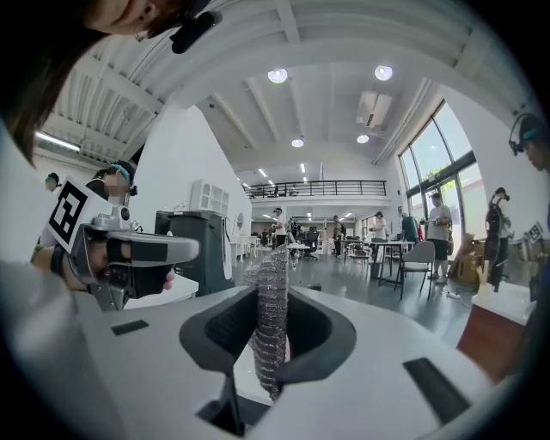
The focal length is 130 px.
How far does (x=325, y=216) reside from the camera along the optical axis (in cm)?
601.2

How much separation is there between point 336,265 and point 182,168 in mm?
4281

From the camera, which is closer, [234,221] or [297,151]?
[234,221]

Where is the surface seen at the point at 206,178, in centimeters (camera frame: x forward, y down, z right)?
(270.3, -101.5, -150.0)

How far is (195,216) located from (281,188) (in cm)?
580.5

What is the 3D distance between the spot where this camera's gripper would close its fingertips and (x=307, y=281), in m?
2.42

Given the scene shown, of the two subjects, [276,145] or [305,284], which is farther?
[276,145]

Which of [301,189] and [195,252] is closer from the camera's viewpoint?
[195,252]

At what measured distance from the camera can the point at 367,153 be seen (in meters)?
5.22

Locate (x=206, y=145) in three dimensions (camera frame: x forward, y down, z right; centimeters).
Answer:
(262.3, -182.6, -155.4)

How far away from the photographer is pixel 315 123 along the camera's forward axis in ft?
15.25

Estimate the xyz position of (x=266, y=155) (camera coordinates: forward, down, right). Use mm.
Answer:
(6232, -3477, -281)

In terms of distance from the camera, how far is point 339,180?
5638 millimetres

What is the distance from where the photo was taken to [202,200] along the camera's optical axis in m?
2.42

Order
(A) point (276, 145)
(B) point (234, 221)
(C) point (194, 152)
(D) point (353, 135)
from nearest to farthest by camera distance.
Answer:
(C) point (194, 152) < (B) point (234, 221) < (D) point (353, 135) < (A) point (276, 145)

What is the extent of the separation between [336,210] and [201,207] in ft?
18.76

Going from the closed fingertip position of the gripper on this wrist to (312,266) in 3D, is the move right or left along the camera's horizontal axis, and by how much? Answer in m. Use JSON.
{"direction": "right", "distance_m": 1.078}

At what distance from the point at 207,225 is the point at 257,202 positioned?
520.8 centimetres

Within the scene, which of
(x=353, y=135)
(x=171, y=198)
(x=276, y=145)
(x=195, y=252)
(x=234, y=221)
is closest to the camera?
(x=195, y=252)

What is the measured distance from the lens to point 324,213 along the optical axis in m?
6.01

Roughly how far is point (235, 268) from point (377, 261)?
3057mm

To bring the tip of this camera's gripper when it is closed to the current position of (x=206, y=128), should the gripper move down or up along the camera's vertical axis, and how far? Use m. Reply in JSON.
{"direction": "up", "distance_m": 2.370}

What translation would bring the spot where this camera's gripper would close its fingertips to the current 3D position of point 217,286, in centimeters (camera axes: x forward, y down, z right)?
(117.7, 65.1, -59.1)

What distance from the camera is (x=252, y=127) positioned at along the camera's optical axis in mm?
5188

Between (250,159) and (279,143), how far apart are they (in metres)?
1.72

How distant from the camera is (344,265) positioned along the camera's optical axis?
3241mm

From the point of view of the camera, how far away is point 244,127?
5088 mm
